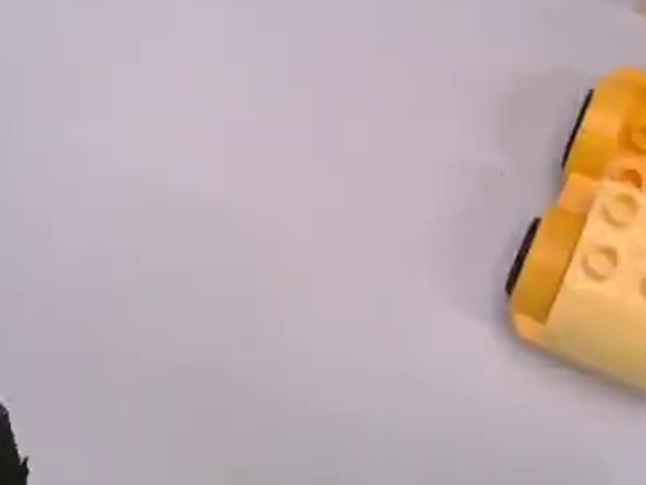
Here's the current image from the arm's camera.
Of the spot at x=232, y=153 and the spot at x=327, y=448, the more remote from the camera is the spot at x=232, y=153.
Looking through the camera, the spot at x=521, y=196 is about 9.3 inches away.
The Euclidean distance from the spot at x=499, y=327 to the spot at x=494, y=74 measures 3.6 inches.
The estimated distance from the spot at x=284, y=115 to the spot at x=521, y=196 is 3.6 inches.
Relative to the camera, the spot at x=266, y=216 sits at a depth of 10.0 inches.
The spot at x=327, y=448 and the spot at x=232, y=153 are 4.4 inches apart.
